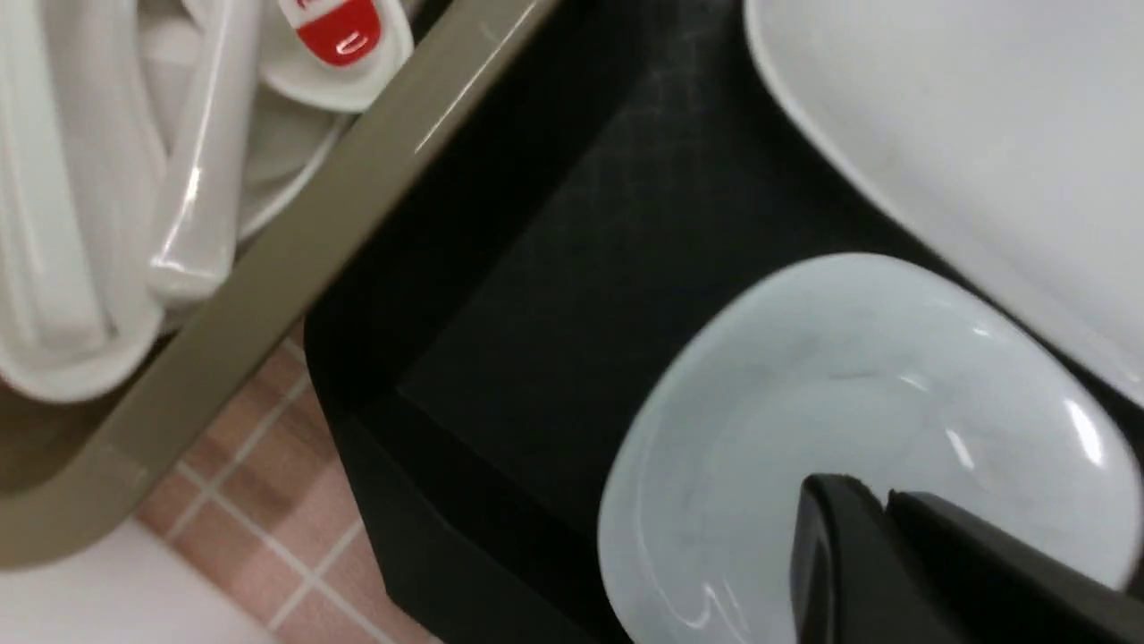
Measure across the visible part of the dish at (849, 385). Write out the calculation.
Actual span ~ 12.8 cm
Edge pixels: (606, 484), (1096, 400)
Apparent span = sqrt((1096 - 606)**2 + (484 - 400)**2) = 497 px
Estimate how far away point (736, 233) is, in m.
0.23
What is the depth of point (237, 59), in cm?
17.2
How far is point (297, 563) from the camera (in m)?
0.23
